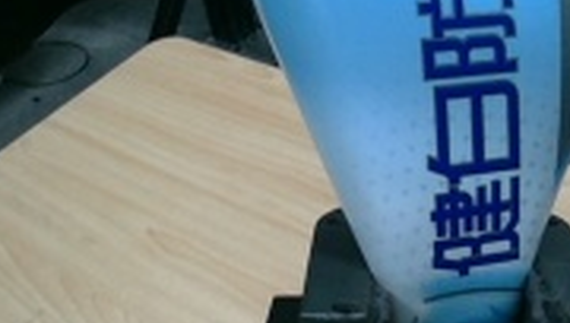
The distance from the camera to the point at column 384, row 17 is 7.0 centimeters.
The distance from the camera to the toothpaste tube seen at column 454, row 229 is 7.6 centimeters.
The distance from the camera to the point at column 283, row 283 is 40.9 centimeters.
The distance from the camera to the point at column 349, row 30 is 7.1 centimeters.
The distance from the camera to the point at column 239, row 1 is 178.0 centimeters.
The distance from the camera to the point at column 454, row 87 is 7.0 centimeters.
